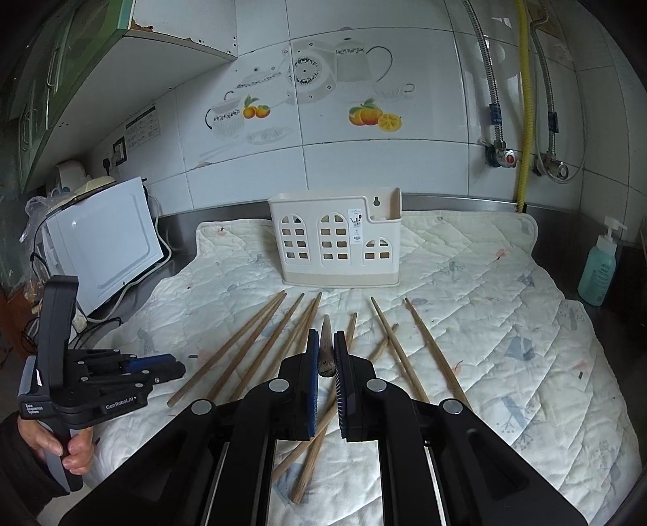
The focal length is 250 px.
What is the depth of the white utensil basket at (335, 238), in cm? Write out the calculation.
Actual size ≈ 18.7 cm
Edge pixels: (276, 240), (400, 236)
Size in the image = √((400 − 276)² + (240 − 236)²) = 124 px
Depth = focal length × actual size / size in the image = 250 × 18.7 / 124 = 37.7 cm
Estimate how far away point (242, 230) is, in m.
0.541
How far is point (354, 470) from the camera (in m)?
0.151
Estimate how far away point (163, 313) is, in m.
0.369
